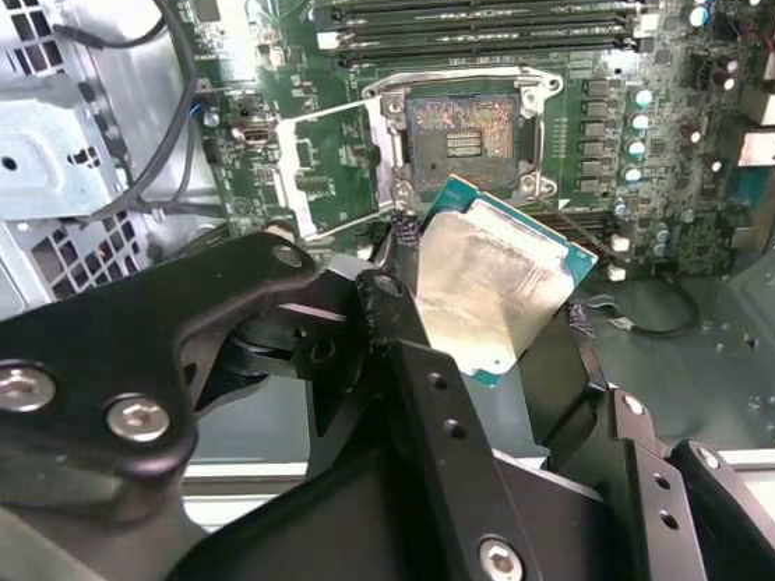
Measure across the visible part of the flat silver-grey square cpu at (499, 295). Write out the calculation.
Real size ≈ 4.1 cm
Opposite edges: (417, 248), (547, 323)
Size in the image = sqrt((547 - 417)^2 + (323 - 248)^2) = 150 px
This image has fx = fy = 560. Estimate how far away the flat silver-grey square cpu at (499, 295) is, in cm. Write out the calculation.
Depth = focal length * real size / size in the image = 560 * 4.1 / 150 = 15.3 cm
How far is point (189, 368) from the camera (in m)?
0.08
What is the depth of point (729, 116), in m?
0.29
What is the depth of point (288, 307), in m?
0.10
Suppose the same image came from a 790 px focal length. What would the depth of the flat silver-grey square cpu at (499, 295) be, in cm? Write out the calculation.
Depth = focal length * real size / size in the image = 790 * 4.1 / 150 = 21.6 cm
